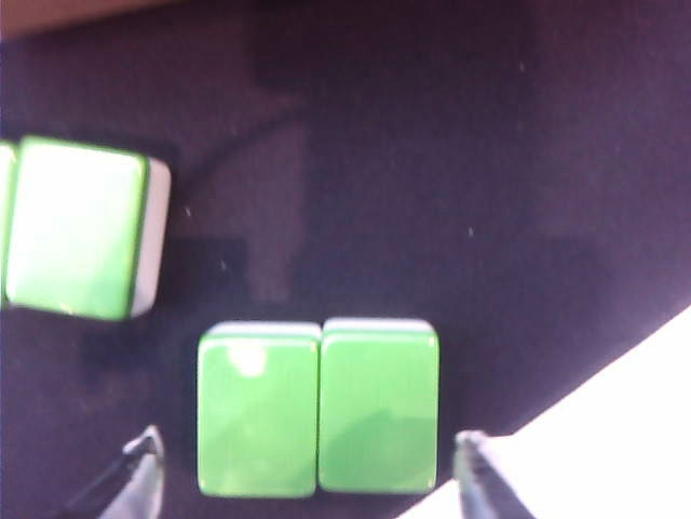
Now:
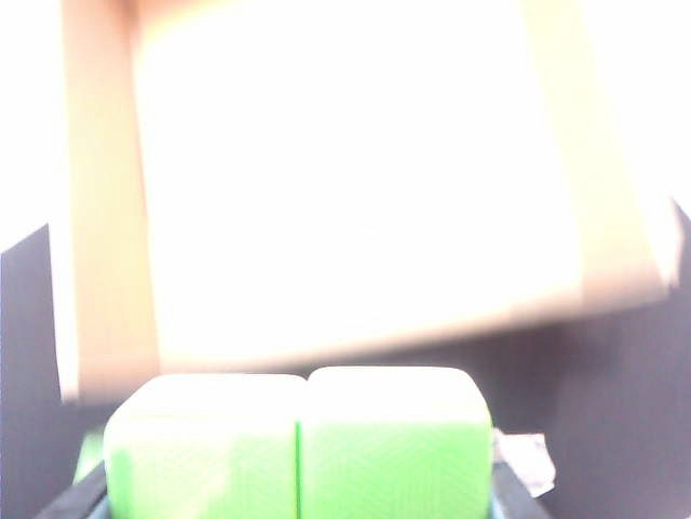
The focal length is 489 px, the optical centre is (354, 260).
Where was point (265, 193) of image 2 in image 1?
out of view
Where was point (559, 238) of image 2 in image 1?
out of view
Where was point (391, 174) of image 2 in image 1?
out of view
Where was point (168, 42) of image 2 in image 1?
out of view
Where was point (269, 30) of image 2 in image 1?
out of view
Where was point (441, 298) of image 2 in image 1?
out of view
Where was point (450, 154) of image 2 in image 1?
out of view
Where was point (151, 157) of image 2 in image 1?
out of view
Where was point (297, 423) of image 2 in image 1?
moved
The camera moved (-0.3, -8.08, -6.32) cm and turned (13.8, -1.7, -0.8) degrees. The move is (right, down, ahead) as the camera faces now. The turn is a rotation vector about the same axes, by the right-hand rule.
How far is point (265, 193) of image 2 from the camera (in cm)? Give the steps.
Match in image 1: out of view, so can't triangulate
Depth ≈ 23.5 cm
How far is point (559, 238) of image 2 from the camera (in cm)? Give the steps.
Match in image 1: out of view, so can't triangulate
Depth ≈ 23.0 cm
